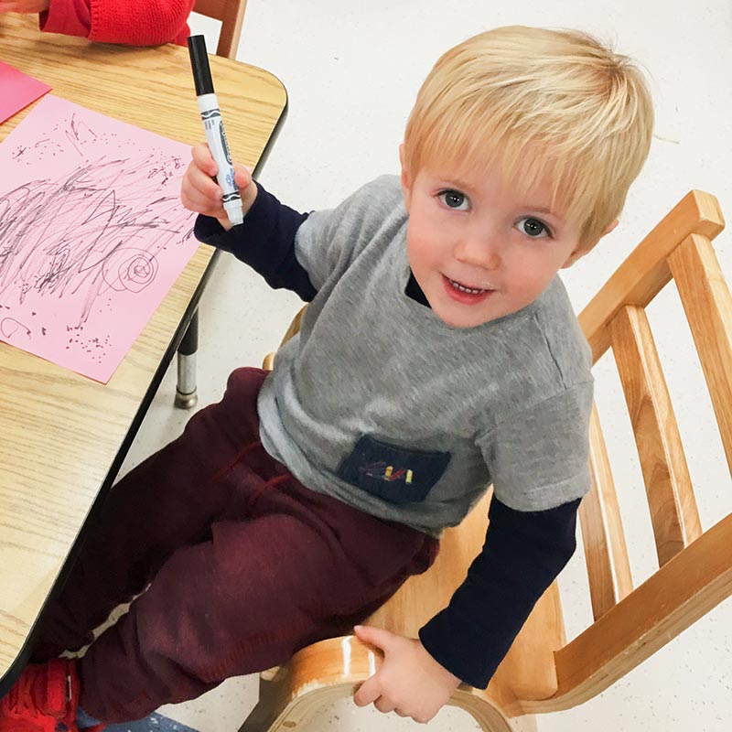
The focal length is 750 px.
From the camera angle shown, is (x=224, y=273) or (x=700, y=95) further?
(x=700, y=95)

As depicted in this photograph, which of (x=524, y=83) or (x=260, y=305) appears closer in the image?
(x=524, y=83)

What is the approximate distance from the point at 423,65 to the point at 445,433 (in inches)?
62.2

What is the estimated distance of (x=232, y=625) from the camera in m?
0.67

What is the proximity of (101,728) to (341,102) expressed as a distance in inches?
60.2

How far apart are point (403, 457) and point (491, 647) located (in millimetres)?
178

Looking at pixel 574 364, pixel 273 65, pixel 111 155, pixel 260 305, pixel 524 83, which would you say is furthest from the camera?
pixel 273 65

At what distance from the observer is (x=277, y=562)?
69cm

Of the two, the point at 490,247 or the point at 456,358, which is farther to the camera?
the point at 456,358

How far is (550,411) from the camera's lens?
1.98 feet

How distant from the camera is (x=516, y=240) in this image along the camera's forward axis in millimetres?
541

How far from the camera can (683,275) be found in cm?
71

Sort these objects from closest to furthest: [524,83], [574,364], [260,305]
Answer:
1. [524,83]
2. [574,364]
3. [260,305]

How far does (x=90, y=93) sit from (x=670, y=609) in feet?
2.41

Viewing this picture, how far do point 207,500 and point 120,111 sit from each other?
410mm

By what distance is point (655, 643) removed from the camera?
605 millimetres

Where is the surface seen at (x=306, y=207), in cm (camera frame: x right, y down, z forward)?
(-13, -35, 167)

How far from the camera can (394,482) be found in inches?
27.5

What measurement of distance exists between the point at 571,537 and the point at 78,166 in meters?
0.57

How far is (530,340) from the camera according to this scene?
24.2 inches

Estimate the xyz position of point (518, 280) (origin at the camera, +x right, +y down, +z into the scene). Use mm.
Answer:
(112, -63, 551)

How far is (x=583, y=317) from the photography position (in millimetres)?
859

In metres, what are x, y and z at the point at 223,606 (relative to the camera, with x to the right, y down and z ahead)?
(-0.13, 0.21, 0.67)
